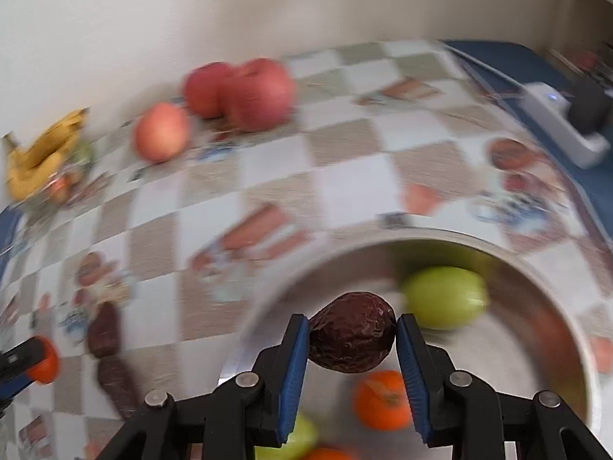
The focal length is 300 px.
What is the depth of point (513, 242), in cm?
21.3
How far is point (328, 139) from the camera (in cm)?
27.4
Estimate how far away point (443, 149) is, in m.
0.253
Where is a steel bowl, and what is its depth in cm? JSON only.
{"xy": [525, 345], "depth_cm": 17.1}
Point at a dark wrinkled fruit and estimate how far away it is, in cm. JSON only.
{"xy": [352, 334], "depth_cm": 11.4}
